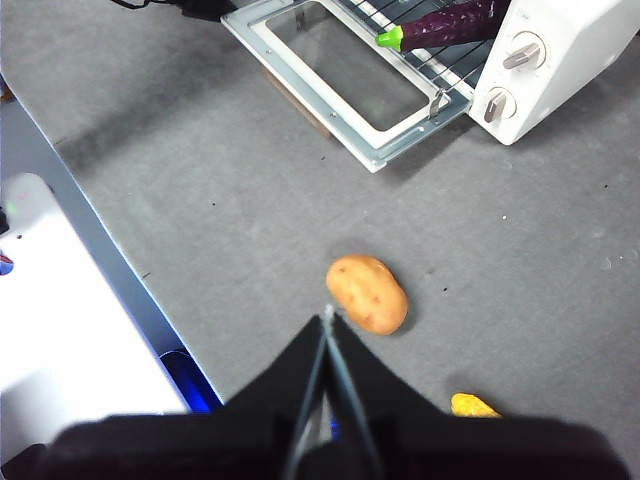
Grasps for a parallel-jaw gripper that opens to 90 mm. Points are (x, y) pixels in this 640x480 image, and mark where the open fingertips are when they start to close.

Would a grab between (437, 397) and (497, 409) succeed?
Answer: Yes

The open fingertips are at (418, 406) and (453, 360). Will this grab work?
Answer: No

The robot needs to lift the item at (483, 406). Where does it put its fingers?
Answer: [[465, 384], [468, 423]]

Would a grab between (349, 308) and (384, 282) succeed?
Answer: No

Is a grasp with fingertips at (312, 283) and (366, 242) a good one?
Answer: No

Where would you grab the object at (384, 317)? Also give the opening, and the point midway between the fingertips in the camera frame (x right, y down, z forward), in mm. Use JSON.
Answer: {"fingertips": [[336, 317], [397, 273]], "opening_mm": 80, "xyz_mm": [41, 59, 465]}

